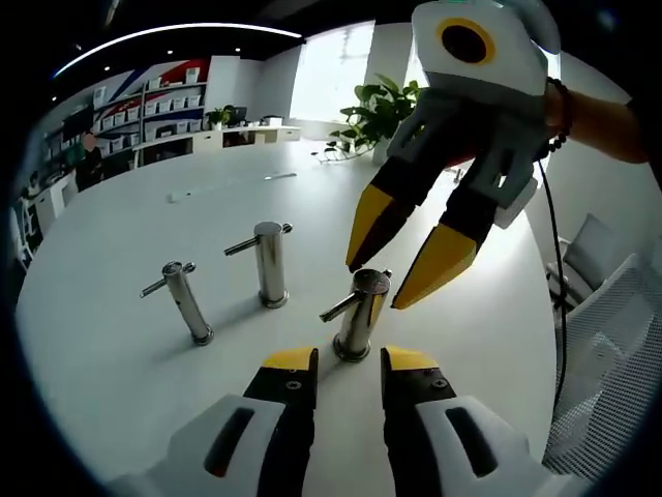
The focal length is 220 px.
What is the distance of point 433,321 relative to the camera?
0.176 meters

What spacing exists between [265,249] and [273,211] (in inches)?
7.34

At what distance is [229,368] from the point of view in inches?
4.47

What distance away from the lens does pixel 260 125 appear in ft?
9.896

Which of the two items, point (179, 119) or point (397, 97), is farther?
point (179, 119)

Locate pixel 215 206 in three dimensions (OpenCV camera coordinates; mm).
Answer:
(-205, -73, 299)

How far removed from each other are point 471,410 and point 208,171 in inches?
25.13

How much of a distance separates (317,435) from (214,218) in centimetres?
28.5

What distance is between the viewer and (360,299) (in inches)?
4.23

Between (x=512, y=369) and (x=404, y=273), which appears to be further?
(x=404, y=273)

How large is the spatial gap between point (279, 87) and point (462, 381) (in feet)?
16.900

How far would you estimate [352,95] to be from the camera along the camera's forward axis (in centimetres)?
266.4

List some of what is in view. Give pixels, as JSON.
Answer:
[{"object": "thin metal cotter pin", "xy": [336, 307]}]

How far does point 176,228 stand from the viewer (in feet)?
0.764

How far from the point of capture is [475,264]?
0.271m

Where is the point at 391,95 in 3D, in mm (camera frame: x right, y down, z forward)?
(166, -560, 625)

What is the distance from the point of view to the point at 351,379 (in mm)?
125

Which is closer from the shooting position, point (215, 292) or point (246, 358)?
point (246, 358)
